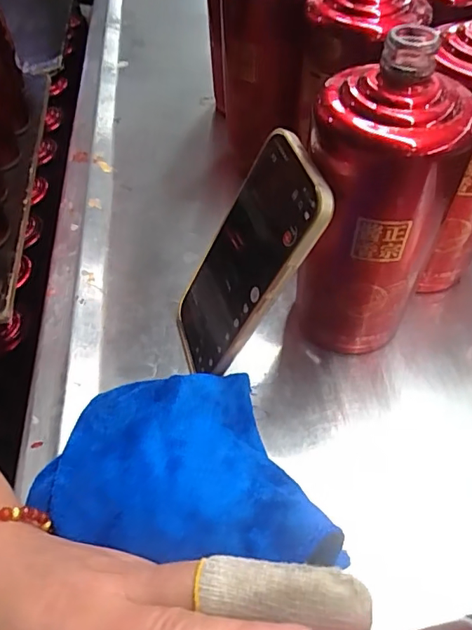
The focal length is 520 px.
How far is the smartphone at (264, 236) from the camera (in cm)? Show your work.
Edges: (305, 151), (189, 371)
True size parallel to the image plane ≈ 15.5 cm
Size in pixels = sqrt((305 - 189)^2 + (371 - 151)^2) = 249 px
Depth = focal length * true size / size in pixels = 520 * 15.5 / 249 = 32.4 cm
